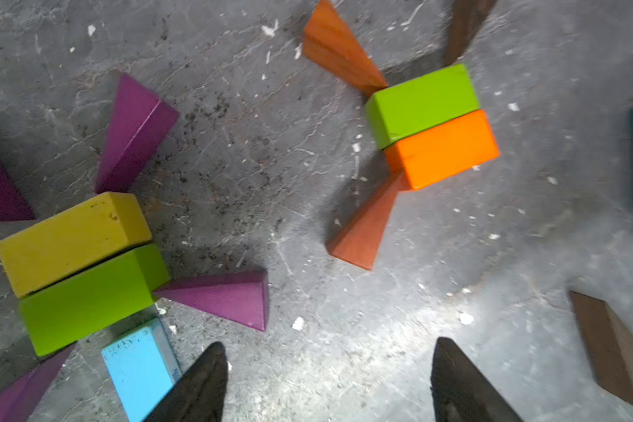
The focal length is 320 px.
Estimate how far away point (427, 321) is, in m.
0.21
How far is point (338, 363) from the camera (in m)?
0.20
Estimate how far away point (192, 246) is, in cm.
19.9
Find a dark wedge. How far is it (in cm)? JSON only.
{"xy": [475, 1], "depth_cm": 20.2}
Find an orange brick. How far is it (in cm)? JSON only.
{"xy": [444, 147], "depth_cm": 19.0}
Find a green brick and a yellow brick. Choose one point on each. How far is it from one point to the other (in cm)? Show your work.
Green brick: at (423, 102), depth ≈ 19.1 cm
Yellow brick: at (72, 241), depth ≈ 16.6 cm
Gap across the image ≈ 20.2 cm
Depth gap = 19.1 - 16.6 = 2.5 cm
Distance = sqrt(gap across the image^2 + depth gap^2) = sqrt(20.2^2 + 2.5^2) = 20.4 cm
